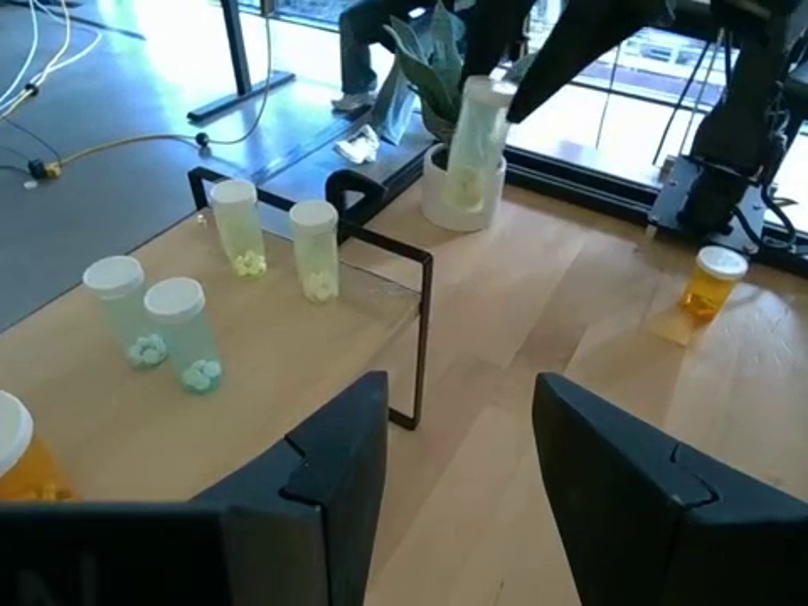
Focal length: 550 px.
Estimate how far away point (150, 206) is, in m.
2.268
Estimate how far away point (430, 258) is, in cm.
33.9
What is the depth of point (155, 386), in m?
0.298
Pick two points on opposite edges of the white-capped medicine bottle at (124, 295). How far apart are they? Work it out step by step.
Physical size ≈ 6.6 cm
Endpoints: (104, 259), (161, 362)
Size in pixels = sqrt((161 - 104)^2 + (362 - 259)^2) = 118 px
